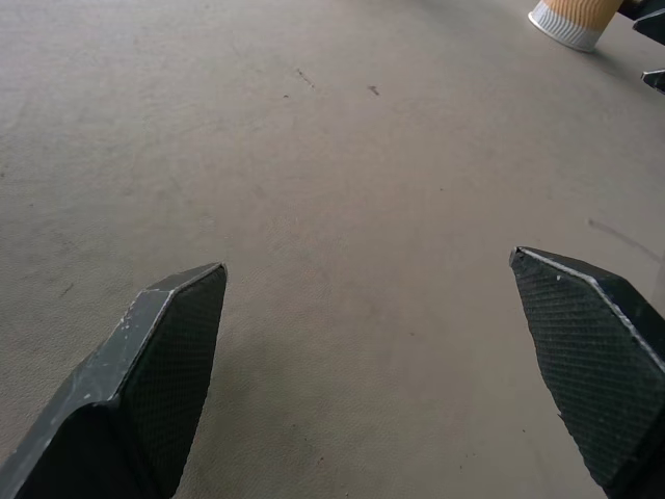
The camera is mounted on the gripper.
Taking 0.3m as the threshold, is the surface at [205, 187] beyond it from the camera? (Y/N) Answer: N.
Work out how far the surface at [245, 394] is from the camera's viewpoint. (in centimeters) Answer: About 9.5cm.
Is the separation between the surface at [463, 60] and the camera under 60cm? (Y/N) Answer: Y.
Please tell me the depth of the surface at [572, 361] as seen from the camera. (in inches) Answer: About 3.1in.
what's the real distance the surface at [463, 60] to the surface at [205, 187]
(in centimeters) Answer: About 21.7cm.
